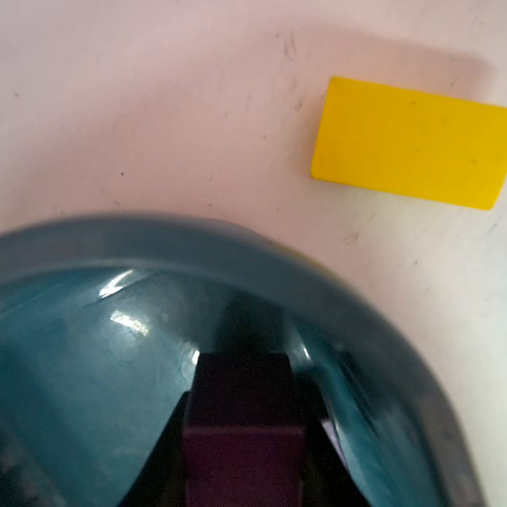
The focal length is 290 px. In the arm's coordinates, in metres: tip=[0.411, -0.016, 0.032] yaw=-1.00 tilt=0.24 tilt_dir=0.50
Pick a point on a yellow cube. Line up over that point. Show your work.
Yellow cube: pixel (400, 141)
Going straight down, the gripper lands at: (239, 408)
Offset right in the picture ≈ 0.043 m
Offset up in the picture ≈ 0.078 m
Picture right, in the arm's axes = (cos(yaw), sin(yaw)) = (cos(-1.00), sin(-1.00)) = (0.540, -0.841)
Picture up, in the arm's axes = (-sin(yaw), cos(yaw)) = (0.841, 0.540)
Move = offset right × picture right + offset up × picture up = 0.043 × (0.540, -0.841) + 0.078 × (0.841, 0.540) = (0.089, 0.006) m
Target = tip + move = (0.411, -0.016) + (0.089, 0.006) = (0.500, -0.010) m
Length of the move = √(0.089² + 0.006²) = 0.089 m
Lined up to begin with (within 0.02 m)? 0.089 ≥ 0.02, so no
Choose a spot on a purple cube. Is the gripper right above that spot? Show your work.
Purple cube: pixel (245, 428)
Going straight down, the gripper lands at: (239, 408)
Offset right in the picture ≈ 0.001 m
Offset up in the picture ≈ 0.015 m (measured in the arm's xy plane; from this camera angle, the point appears below the landing spot)
Picture right, in the arm's axes = (cos(yaw), sin(yaw)) = (cos(-1.00), sin(-1.00)) = (0.540, -0.841)
Picture up, in the arm's axes = (-sin(yaw), cos(yaw)) = (0.841, 0.540)
Move = offset right × picture right + offset up × picture up = 0.001 × (0.540, -0.841) + 0.015 × (0.841, 0.540) = (0.013, 0.007) m
Target = tip + move = (0.411, -0.016) + (0.013, 0.007) = (0.424, -0.009) m
Length of the move = √(0.013² + 0.007²) = 0.015 m
Lined up (within 0.02 m)? 0.015 < 0.02, so yes
